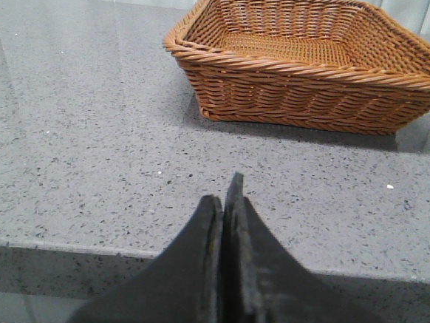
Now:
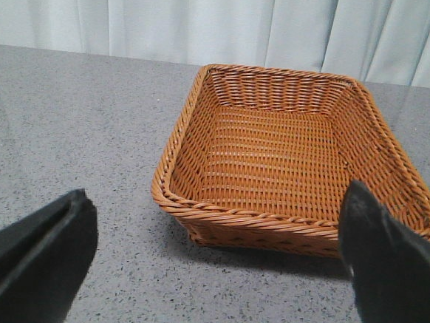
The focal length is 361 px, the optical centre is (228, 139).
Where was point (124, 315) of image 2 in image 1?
[136, 160]
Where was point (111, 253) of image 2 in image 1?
[120, 120]
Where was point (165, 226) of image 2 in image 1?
[175, 107]
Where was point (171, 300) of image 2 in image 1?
[185, 153]
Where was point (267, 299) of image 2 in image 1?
[286, 157]
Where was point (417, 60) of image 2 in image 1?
[426, 6]
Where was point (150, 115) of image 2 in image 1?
[156, 39]
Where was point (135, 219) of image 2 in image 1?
[144, 101]
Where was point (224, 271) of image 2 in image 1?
[239, 137]
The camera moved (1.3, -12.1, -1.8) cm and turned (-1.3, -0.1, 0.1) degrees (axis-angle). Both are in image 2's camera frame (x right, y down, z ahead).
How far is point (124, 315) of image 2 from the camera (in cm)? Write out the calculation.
In image 1: (136, 160)
Lens distortion: small
Without the rotation = (136, 160) rotated by (1.3, 0.1, -0.1) degrees = (137, 152)
Shift in y = 152 - 315 = -163 px
Pixels from centre = 152 - 139 = 13 px
Depth = (focal length · move down - pixels from centre · move ahead) / shift = (361 · (-12.1) - 13 · (-1.8)) / (-163) = (-4368.1 - (-23.4)) / (-163) = -4344.7 / (-163) = 26.7 cm
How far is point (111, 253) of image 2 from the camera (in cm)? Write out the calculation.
In image 1: (120, 120)
Lens distortion: small
Without the rotation = (120, 120) rotated by (1.3, 0.1, -0.1) degrees = (120, 112)
Shift in y = 112 - 253 = -141 px
Pixels from centre = 112 - 139 = -27 px
Depth = (focal length · move down - pixels from centre · move ahead) / shift = (361 · (-12.1) - (-27) · (-1.8)) / (-141) = (-4368.1 - 48.6) / (-141) = -4416.7 / (-141) = 31.3 cm
